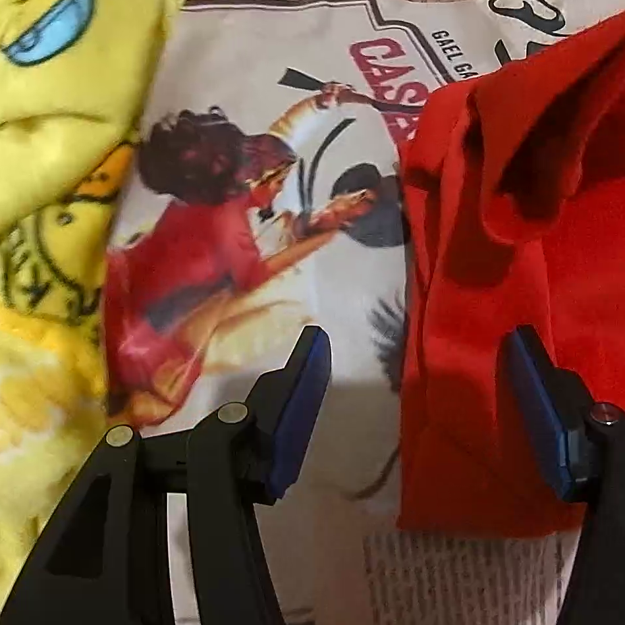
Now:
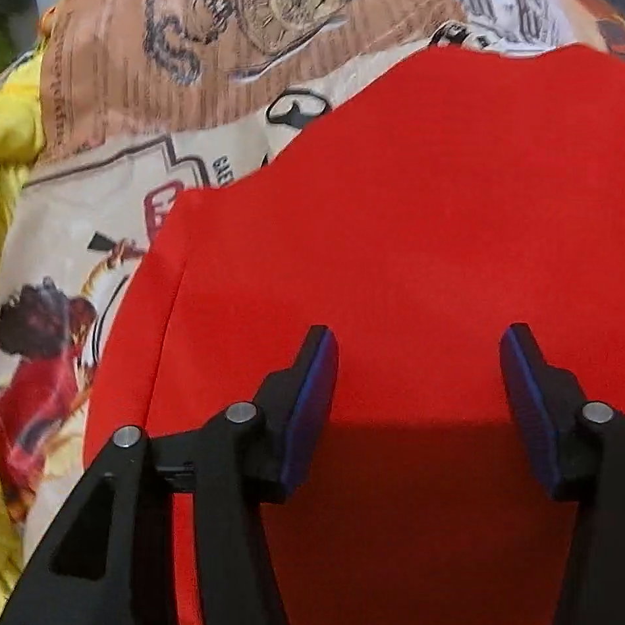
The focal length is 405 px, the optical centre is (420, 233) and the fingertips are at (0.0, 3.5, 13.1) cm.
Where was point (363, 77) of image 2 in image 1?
[593, 3]
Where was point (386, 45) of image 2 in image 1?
out of view
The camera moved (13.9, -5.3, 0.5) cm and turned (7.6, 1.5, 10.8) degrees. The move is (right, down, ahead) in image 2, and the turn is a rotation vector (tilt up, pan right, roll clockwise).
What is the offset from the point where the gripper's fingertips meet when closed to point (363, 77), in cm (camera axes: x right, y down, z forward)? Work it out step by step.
Match in image 1: (593, 3)
Lens distortion: too large to triangulate
Depth by eye ≈ 28.3 cm
Right of the camera ≈ -4.2 cm
Down from the camera ≈ -11.6 cm
Offset = (right, down, depth) - fingertips = (-4.2, -11.6, 28.3) - (0.0, 3.5, 13.1) = (-4.2, -15.1, 15.2) cm
Is that point where the fingertips would close? no
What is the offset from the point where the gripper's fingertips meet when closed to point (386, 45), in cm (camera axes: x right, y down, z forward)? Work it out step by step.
Match in image 1: out of view, so can't triangulate
Depth by eye ≈ 29.0 cm
Right of the camera ≈ -2.6 cm
Down from the camera ≈ -14.6 cm
Offset = (right, down, depth) - fingertips = (-2.6, -14.6, 29.0) - (0.0, 3.5, 13.1) = (-2.6, -18.1, 15.9) cm
Is that point where the fingertips would close? no
